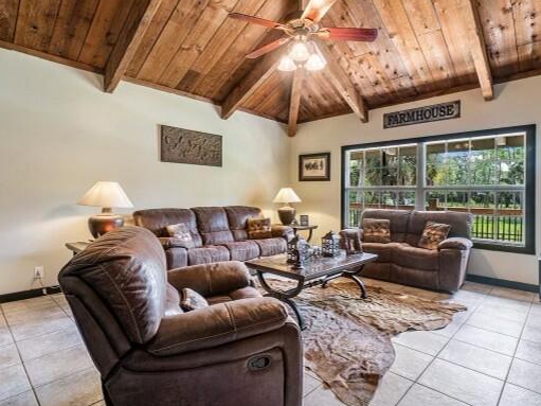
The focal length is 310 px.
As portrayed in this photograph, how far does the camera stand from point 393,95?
484 cm

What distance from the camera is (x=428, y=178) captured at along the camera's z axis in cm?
474

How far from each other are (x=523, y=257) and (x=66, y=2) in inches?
230

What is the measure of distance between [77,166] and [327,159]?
3967 mm

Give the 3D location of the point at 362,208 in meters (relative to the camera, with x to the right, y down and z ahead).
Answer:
(1.65, 0.10, 5.51)

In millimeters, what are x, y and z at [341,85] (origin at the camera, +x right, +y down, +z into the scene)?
(1063, -1750, 4608)

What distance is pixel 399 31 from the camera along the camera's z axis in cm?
367

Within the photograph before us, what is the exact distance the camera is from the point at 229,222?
4.99 metres

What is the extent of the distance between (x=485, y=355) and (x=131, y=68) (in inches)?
190

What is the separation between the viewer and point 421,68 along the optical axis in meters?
4.15

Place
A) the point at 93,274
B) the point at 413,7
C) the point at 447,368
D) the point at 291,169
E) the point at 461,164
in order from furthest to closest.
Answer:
the point at 291,169
the point at 461,164
the point at 413,7
the point at 447,368
the point at 93,274

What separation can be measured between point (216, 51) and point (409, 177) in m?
3.45

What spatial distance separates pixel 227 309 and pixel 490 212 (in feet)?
13.9

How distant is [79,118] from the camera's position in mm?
3897

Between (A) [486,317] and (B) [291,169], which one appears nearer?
(A) [486,317]

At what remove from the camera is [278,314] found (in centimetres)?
146

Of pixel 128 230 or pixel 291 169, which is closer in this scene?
pixel 128 230

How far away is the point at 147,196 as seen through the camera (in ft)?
14.8

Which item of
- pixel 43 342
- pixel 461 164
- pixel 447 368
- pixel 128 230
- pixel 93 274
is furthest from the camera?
pixel 461 164

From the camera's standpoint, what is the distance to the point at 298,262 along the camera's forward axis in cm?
287

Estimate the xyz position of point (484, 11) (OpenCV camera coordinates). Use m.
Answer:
(2.21, -1.97, 3.14)

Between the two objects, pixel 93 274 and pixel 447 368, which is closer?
pixel 93 274

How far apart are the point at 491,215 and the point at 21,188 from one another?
5803 mm
